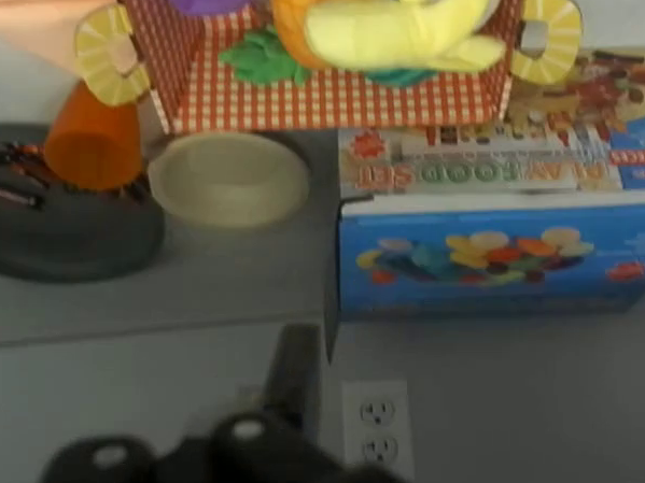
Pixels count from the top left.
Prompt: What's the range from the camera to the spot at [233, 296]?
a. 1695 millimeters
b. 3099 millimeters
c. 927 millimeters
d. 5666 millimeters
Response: c

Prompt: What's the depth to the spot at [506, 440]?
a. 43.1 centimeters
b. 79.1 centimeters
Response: b

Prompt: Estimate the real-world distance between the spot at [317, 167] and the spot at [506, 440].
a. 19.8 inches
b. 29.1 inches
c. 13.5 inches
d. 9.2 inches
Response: c

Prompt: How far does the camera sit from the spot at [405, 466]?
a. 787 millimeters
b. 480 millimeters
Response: a

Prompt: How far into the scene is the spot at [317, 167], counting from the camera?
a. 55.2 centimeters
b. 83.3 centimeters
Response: b

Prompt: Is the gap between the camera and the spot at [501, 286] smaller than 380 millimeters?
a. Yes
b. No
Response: b

